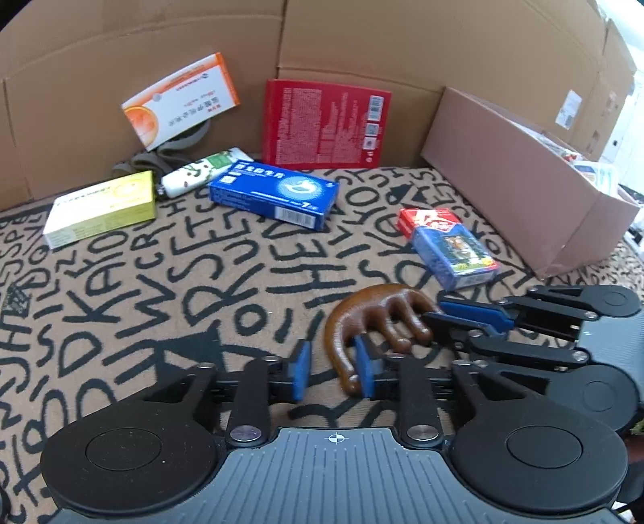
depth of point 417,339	18.4 cm
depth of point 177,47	20.5 cm
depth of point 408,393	7.9 cm
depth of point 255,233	23.5 cm
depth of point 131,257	20.0 cm
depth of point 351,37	26.0 cm
